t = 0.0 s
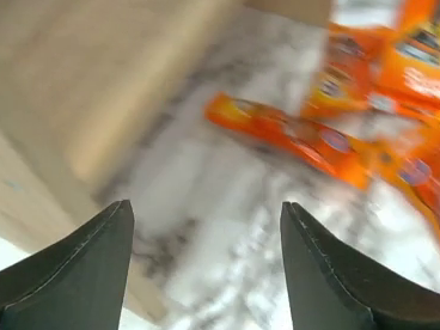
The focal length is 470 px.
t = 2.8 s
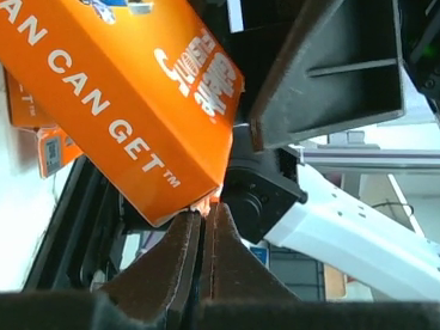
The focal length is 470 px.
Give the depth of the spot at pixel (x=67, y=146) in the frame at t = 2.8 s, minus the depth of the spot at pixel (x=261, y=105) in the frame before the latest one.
-19.1 centimetres
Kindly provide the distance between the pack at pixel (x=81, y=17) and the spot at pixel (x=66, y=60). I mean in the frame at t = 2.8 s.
approx. 1.1 centimetres
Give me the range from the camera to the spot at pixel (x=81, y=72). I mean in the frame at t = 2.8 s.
approx. 11.3 centimetres
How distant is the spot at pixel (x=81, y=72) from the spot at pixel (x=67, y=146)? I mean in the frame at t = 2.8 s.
approx. 17.4 centimetres
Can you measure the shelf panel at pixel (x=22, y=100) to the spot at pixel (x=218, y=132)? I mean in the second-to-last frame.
approx. 33.2 centimetres
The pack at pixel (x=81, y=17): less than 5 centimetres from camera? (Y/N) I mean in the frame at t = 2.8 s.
N
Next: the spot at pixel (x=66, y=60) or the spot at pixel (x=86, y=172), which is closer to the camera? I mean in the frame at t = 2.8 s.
the spot at pixel (x=66, y=60)
